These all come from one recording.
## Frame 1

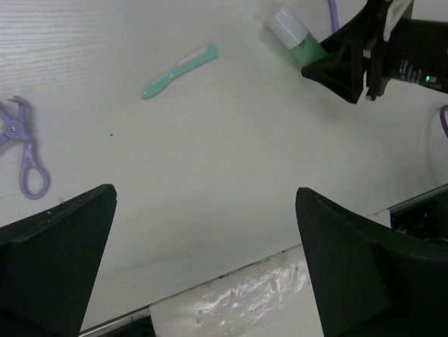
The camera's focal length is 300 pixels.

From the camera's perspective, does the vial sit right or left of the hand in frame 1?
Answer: Right.
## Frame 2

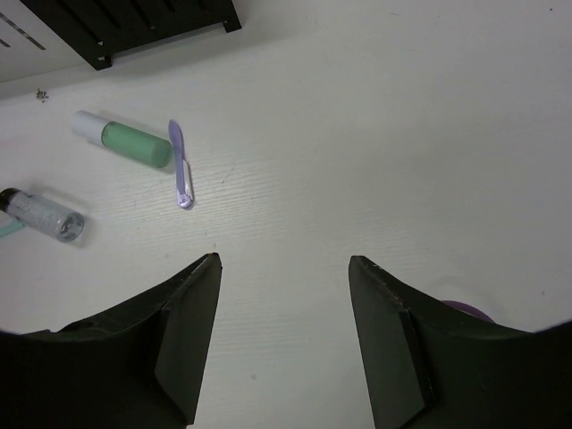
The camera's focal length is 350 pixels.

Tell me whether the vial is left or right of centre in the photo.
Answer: Left.
